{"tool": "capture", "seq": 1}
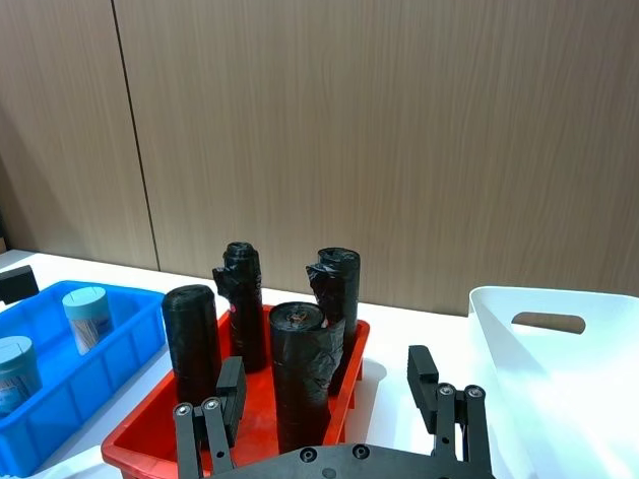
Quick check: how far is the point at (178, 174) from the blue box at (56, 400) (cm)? 39.8 cm
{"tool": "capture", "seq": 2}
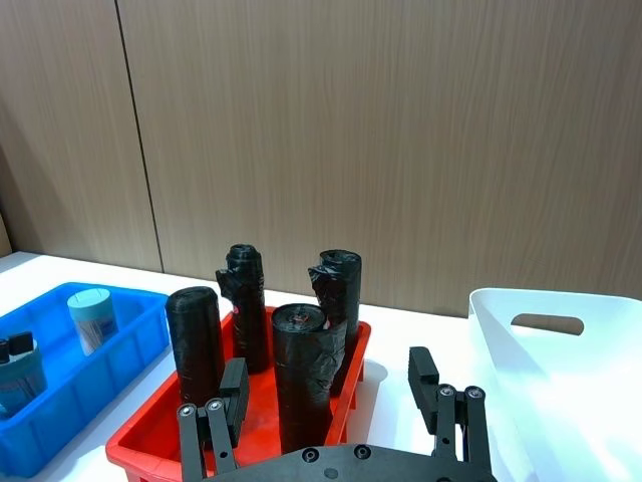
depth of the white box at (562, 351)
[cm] 45.4 cm
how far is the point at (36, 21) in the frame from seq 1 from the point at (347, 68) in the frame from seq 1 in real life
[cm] 53.2 cm
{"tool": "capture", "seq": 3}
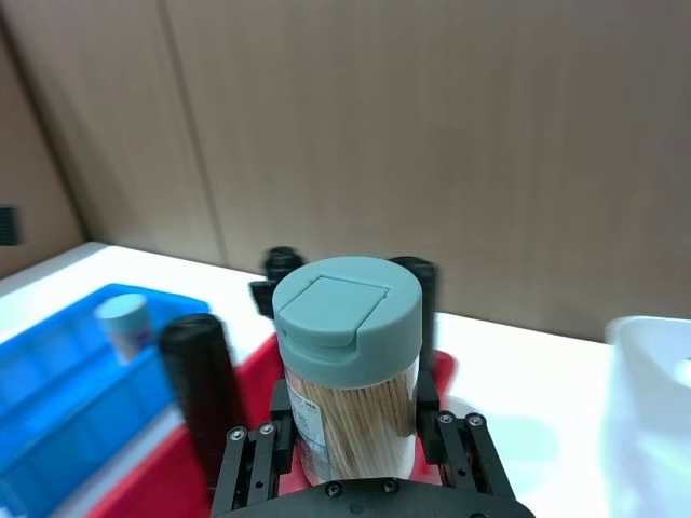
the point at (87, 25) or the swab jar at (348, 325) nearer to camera The swab jar at (348, 325)
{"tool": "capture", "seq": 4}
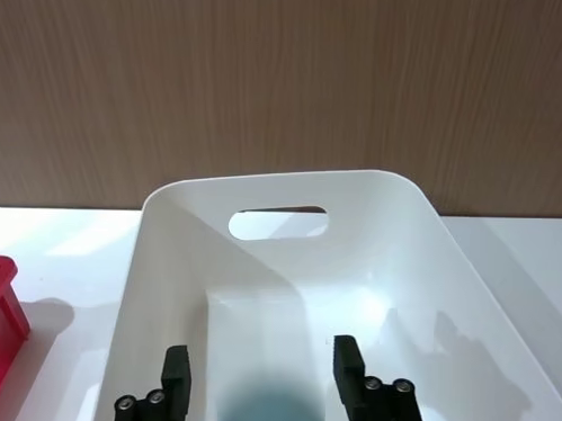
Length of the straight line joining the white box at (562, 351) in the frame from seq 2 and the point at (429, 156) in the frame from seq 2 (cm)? 28.9 cm
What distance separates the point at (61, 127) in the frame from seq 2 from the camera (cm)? 71.3 cm
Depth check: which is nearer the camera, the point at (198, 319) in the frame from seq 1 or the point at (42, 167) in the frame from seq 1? The point at (198, 319) in the frame from seq 1
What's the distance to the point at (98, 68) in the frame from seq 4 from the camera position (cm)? 39.8 cm
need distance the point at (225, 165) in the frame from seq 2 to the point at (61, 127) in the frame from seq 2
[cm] 33.6 cm
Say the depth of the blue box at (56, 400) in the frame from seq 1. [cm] 37.6 cm
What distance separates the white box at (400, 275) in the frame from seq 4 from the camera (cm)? 33.8 cm
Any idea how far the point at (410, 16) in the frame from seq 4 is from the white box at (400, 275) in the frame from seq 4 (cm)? 20.7 cm
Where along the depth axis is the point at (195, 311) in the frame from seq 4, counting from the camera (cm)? 36.4 cm
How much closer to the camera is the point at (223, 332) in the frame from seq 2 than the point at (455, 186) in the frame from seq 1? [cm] 7.5 cm
